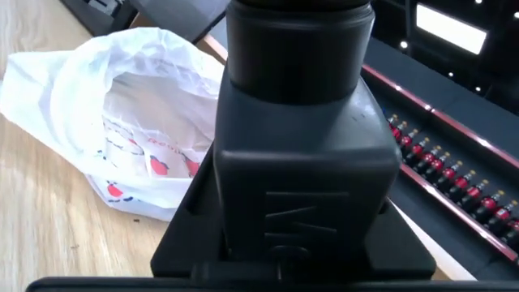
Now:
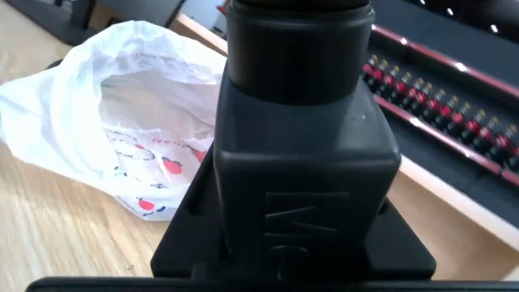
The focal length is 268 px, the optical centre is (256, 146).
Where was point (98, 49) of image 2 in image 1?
[118, 45]
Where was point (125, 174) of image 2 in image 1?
[104, 158]
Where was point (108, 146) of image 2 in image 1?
[100, 132]
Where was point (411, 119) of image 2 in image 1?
[424, 185]
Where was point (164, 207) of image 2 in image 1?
[131, 197]
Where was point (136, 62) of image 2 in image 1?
[154, 66]
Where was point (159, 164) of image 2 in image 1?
[146, 161]
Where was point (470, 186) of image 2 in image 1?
[482, 269]
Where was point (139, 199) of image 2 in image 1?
[110, 184]
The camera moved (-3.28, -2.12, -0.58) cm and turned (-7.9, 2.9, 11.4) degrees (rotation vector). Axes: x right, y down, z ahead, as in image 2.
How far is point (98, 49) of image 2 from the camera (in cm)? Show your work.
In image 1: (118, 45)
Lens distortion: small
Without the rotation = (118, 45) rotated by (7.9, -2.9, -11.4) degrees = (69, 31)
Disparity in x = 69 − 98 = -29 px
Pixels from centre = 69 − 256 = -187 px
Depth = (focal length × move right − pixels from centre × move ahead) ÷ disparity = (268 × (-3.28) − (-187) × (-0.58)) ÷ (-29) = (-879.04 − 108.46) ÷ (-29) = -987.5 ÷ (-29) = 34.1 cm
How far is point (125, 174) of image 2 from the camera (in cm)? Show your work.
In image 1: (104, 158)
Lens distortion: small
Without the rotation = (104, 158) rotated by (7.9, -2.9, -11.4) degrees = (88, 153)
Disparity in x = 88 − 125 = -37 px
Pixels from centre = 88 − 256 = -168 px
Depth = (focal length × move right − pixels from centre × move ahead) ÷ disparity = (268 × (-3.28) − (-168) × (-0.58)) ÷ (-37) = (-879.04 − 97.44) ÷ (-37) = -976.48 ÷ (-37) = 26.4 cm
